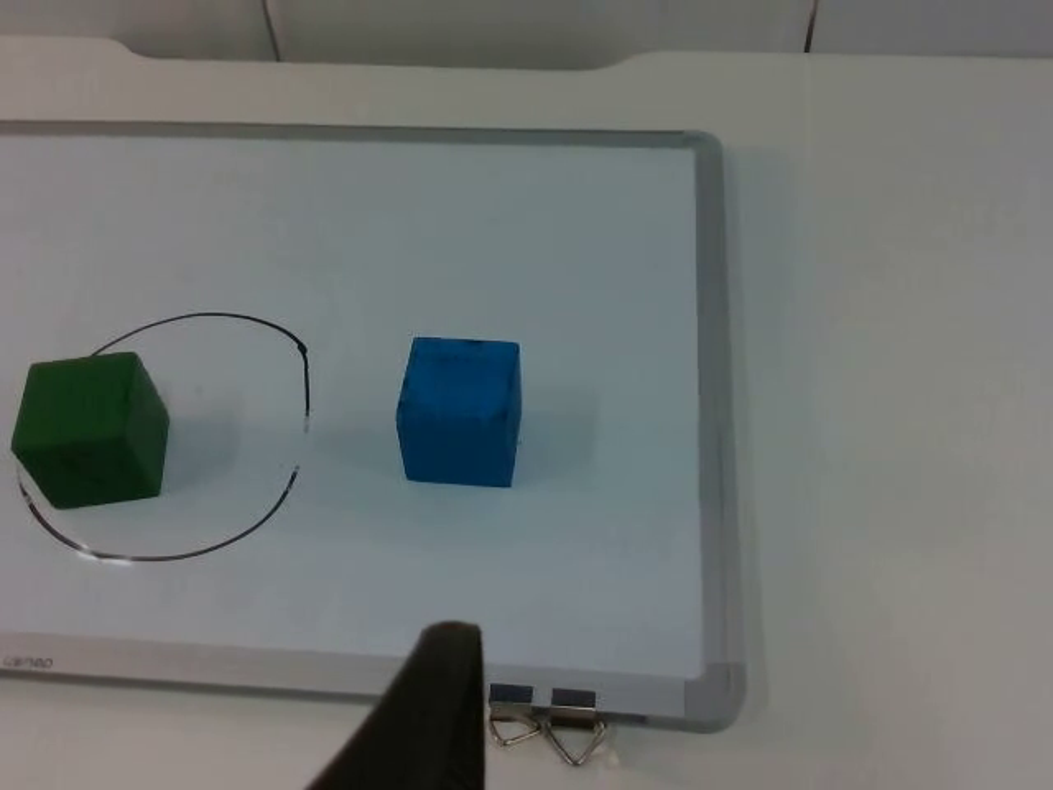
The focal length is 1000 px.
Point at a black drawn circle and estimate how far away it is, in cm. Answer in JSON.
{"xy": [53, 530], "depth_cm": 46.6}
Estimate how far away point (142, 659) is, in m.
0.42
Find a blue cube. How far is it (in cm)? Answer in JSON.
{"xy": [458, 412], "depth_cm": 43.6}
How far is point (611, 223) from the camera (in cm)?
59.3
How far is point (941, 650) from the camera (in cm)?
41.3
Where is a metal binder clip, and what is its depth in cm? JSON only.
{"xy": [510, 700], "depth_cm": 39.7}
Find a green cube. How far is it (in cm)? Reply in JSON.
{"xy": [89, 440], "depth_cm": 43.8}
